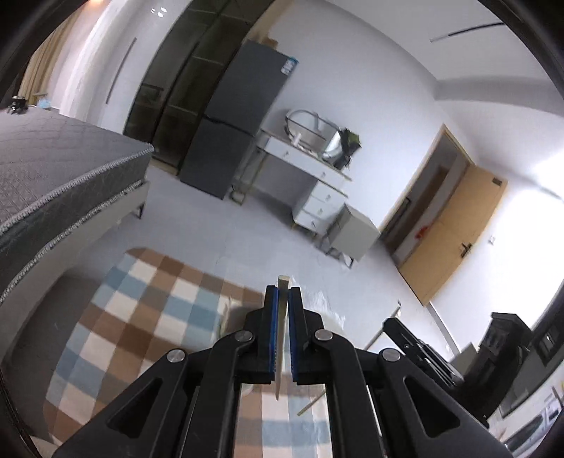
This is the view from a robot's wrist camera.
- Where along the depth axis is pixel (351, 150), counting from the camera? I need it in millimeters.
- 2009 mm
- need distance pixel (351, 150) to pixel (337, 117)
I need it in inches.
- 15.2 in
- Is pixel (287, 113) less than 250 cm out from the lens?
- yes
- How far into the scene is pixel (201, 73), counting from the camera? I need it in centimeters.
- 135.4 cm
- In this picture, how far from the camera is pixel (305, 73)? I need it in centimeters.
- 170.3 cm
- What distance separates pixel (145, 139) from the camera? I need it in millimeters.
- 1607 mm
